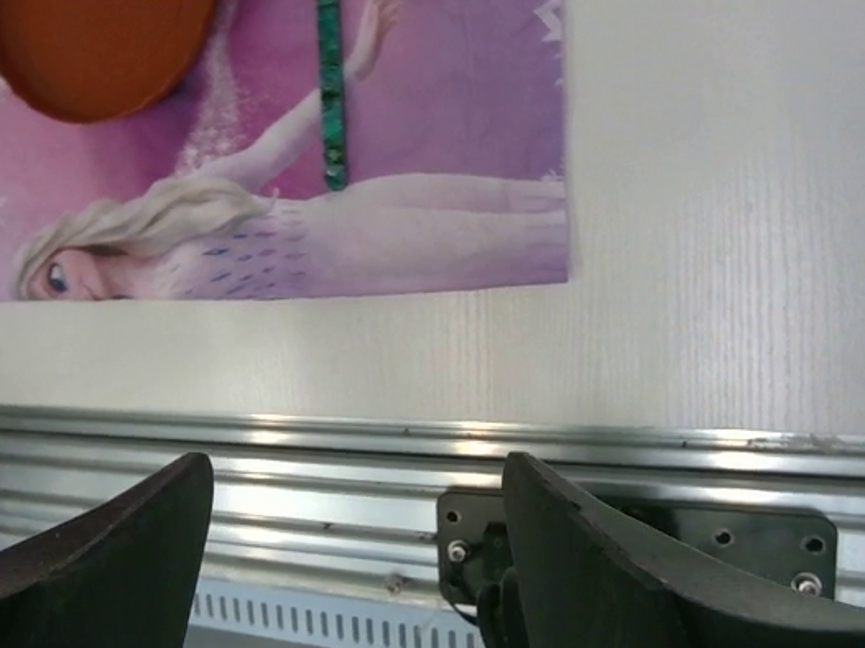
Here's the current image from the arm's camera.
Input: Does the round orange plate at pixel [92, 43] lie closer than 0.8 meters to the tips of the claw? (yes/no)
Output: Yes
